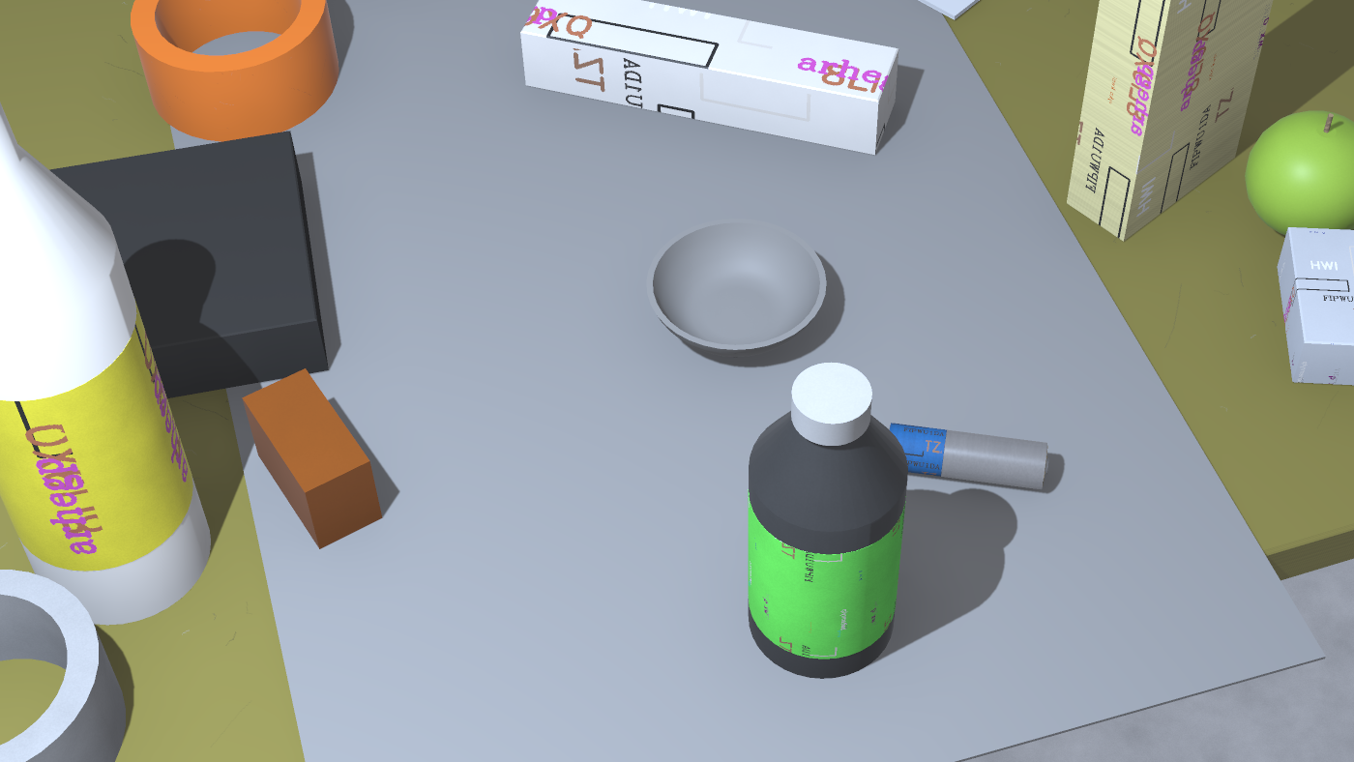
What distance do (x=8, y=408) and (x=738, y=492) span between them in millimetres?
318

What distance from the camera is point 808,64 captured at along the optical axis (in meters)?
1.071

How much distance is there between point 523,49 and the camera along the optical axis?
3.616 feet

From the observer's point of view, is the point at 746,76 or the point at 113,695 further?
the point at 746,76

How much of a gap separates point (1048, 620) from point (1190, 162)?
272 mm

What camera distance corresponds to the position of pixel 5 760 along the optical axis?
2.654 feet

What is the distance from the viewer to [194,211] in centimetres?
101.5

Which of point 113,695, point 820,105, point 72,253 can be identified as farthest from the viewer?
point 820,105

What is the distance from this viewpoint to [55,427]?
806 mm

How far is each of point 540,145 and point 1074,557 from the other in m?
0.361

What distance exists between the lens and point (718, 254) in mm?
1022

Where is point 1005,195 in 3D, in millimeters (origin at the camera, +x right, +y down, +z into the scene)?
(165, -93, 1060)

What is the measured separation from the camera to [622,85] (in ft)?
3.607

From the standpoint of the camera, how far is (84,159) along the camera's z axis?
109.6 cm

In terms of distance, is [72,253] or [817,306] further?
[817,306]

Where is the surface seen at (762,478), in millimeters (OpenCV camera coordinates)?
(33, 37, 810)

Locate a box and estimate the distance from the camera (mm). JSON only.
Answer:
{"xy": [714, 69], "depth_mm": 1071}

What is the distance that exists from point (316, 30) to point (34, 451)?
0.347m
